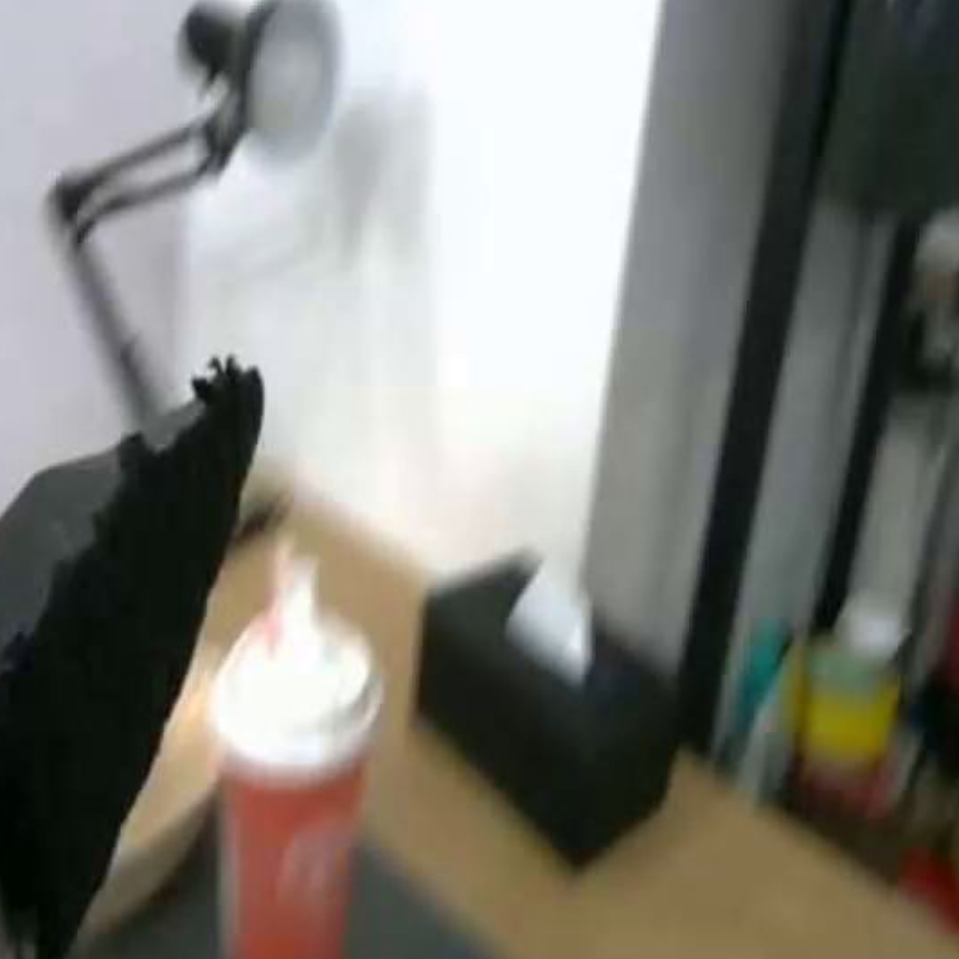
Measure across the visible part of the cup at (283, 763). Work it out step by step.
Physical size ~ 7.3 cm
Edge pixels: (218, 763), (366, 763)
Apparent size = 366 - 218 = 148 px
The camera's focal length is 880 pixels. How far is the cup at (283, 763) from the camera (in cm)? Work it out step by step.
Distance from the camera = focal length * physical size / apparent size = 880 * 7.3 / 148 = 43.4 cm
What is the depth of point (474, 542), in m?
0.945
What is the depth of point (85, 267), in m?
0.965
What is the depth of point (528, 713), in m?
0.681
